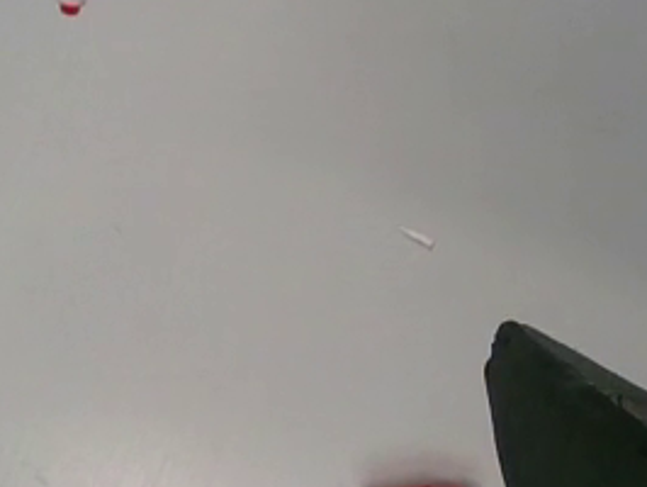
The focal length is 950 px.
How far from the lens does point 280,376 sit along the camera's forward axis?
32.4cm

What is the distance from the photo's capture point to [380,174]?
0.322 meters

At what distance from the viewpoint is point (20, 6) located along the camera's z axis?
1.249 feet

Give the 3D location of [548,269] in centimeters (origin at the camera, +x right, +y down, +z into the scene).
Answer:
(6.8, 0.8, 30.0)

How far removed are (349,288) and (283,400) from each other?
0.144 feet

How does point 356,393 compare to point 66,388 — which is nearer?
point 356,393

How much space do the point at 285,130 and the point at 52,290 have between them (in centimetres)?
11.1

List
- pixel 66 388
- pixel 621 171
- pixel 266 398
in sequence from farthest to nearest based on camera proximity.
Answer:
pixel 66 388 → pixel 266 398 → pixel 621 171

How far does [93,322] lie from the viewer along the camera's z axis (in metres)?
0.351

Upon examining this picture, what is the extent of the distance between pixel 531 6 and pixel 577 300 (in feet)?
0.311

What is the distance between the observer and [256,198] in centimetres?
33.6

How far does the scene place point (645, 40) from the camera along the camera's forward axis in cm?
29.9

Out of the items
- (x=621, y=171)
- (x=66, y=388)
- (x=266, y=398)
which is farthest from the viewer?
(x=66, y=388)

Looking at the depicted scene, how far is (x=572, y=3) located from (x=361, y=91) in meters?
0.072

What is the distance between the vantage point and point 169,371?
1.109 feet

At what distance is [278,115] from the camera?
33.6 centimetres

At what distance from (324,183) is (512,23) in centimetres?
8.0

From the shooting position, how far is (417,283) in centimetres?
31.3

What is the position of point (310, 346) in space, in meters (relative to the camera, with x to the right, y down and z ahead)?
(-0.005, 0.035, 0.322)

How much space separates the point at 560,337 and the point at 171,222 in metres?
0.141

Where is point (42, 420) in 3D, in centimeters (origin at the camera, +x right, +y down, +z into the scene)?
(-10.7, 6.7, 35.3)

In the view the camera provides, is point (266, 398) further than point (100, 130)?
No
